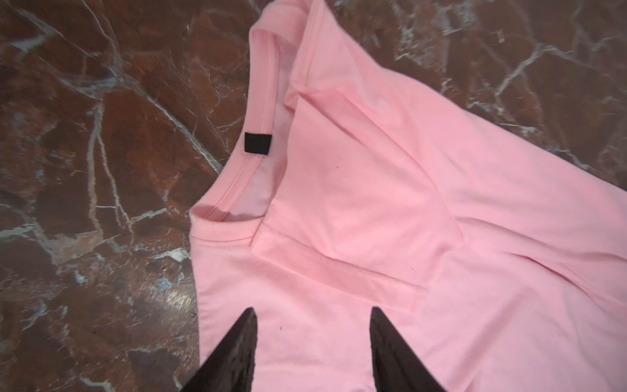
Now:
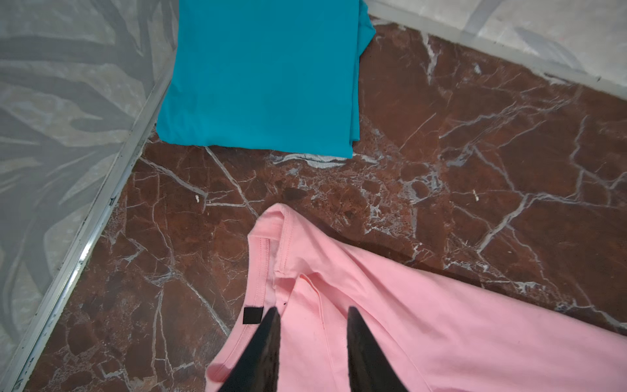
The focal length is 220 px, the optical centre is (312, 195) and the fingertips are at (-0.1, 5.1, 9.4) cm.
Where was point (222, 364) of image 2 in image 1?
[214, 206]
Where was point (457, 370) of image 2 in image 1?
[473, 200]
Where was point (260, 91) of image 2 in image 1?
out of view
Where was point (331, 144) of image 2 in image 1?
out of view
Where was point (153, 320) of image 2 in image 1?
[88, 149]
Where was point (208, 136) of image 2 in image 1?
out of view
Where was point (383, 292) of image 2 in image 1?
[416, 120]
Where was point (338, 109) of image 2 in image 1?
out of view
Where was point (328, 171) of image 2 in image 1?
out of view
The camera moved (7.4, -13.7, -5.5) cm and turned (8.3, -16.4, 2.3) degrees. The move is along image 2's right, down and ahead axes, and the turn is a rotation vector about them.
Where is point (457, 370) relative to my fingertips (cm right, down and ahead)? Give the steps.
Same point in image 1: (473, 200)
Lens distortion: small
Corrected for the turn = (473, 200) rotated by (-8.3, 16.4, -2.3) degrees = (604, 229)
Shift in x = 604 - 457 = 147 px
Pixels from centre = 604 - 312 = 292 px
Depth = (focal length * move right - pixels from centre * move ahead) / shift = (220 * 7.4 - 292 * (-5.5)) / 147 = (1628 - (-1606)) / 147 = 3234 / 147 = 22.0 cm
Right of the camera: about 14.6 cm
Down from the camera: about 16.5 cm
Offset = (right, down, depth) - fingertips = (14.6, 16.5, 22.0) - (-0.1, 5.1, 9.4) = (14.7, 11.4, 12.6) cm
Between the fingers? no
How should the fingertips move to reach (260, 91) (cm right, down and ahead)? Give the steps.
Same point in image 1: out of view, so can't triangulate
Depth: about 24.5 cm
Right of the camera: about -5.8 cm
Down from the camera: about -10.8 cm
Offset = (right, down, depth) - fingertips = (-5.8, -10.8, 24.5) - (-0.1, 5.1, 9.4) = (-5.7, -15.9, 15.1) cm
Between the fingers? no
